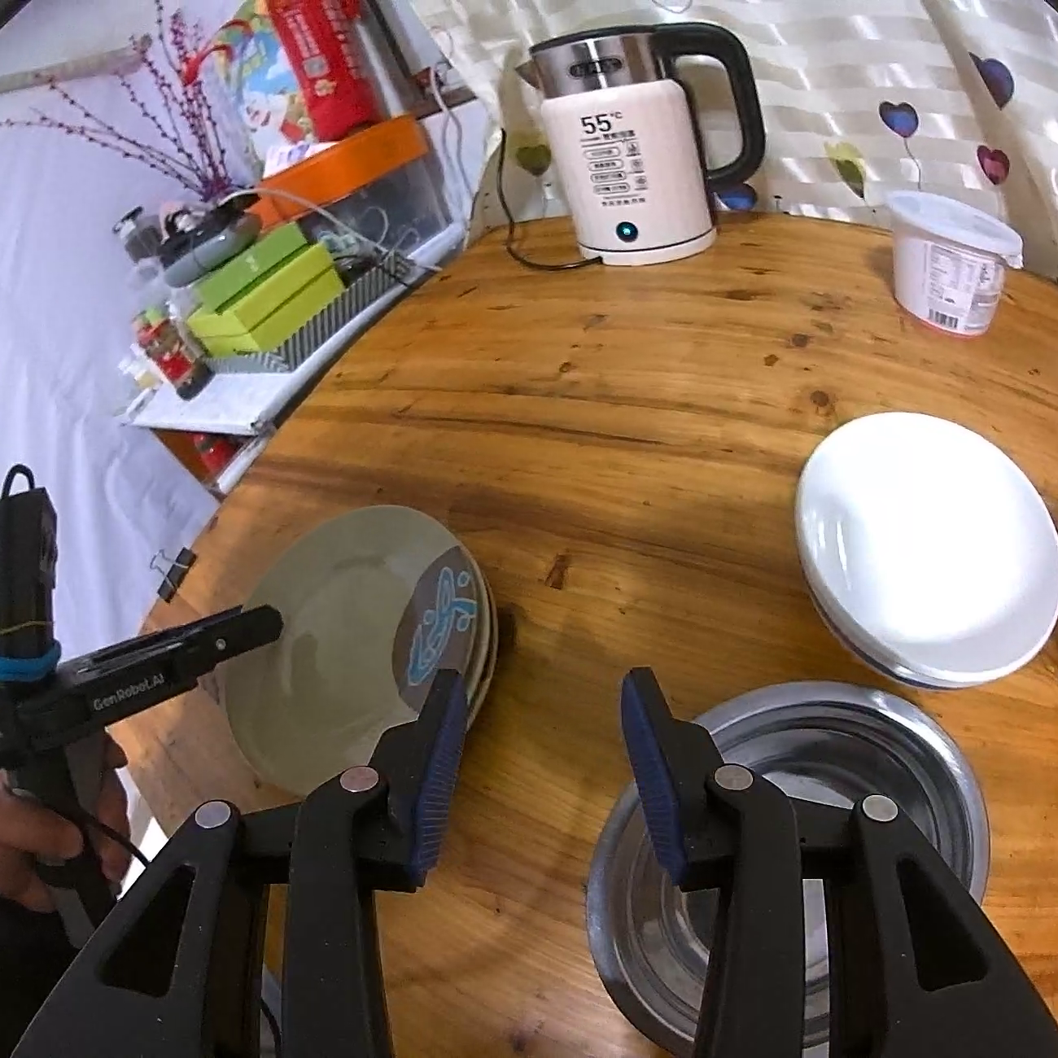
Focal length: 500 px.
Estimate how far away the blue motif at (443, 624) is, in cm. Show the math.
Real span ≈ 5.2 cm
Edges: (418, 684), (466, 572)
Span in pixels = √((466 - 418)² + (684 - 572)²) = 122 px
Distance = focal length × real span / span in pixels = 500 × 5.2 / 122 = 21.3 cm
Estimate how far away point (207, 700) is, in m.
0.266
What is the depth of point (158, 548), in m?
0.975
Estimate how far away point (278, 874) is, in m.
0.061
